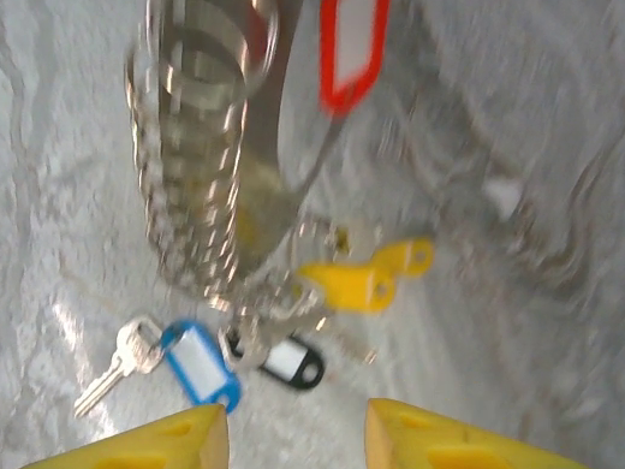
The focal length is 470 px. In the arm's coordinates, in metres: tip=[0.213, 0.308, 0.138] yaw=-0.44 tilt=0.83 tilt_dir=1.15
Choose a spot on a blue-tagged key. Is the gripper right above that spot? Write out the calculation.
Blue-tagged key: pixel (192, 355)
Where the gripper would land: (305, 433)
Error right in the image ~ -0.051 m
Error up in the image ~ 0.035 m
Image right, in the arm's axes = (cos(yaw), sin(yaw)) = (cos(-0.44), sin(-0.44)) = (0.905, -0.426)
Image up, in the arm's axes = (-sin(yaw), cos(yaw)) = (0.426, 0.905)
Move = error right * image right + error up * image up = -0.051 * (0.905, -0.426) + 0.035 * (0.426, 0.905) = (-0.031, 0.053) m
Goal = tip + move = (0.213, 0.308) + (-0.031, 0.053) = (0.182, 0.361) m
Length of the move = sqrt((-0.031)**2 + 0.053**2) = 0.061 m
Lined up (within 0.02 m)? 0.061 >= 0.02, so no
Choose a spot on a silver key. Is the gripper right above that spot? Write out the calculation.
Silver key: pixel (140, 351)
Where the gripper would land: (305, 433)
Error right in the image ~ -0.076 m
Error up in the image ~ 0.037 m
Image right, in the arm's axes = (cos(yaw), sin(yaw)) = (cos(-0.44), sin(-0.44)) = (0.905, -0.426)
Image up, in the arm's axes = (-sin(yaw), cos(yaw)) = (0.426, 0.905)
Move = error right * image right + error up * image up = -0.076 * (0.905, -0.426) + 0.037 * (0.426, 0.905) = (-0.053, 0.066) m
Goal = tip + move = (0.213, 0.308) + (-0.053, 0.066) = (0.160, 0.374) m
Length of the move = sqrt((-0.053)**2 + 0.066**2) = 0.085 m
Lined up (within 0.02 m)? 0.085 >= 0.02, so no
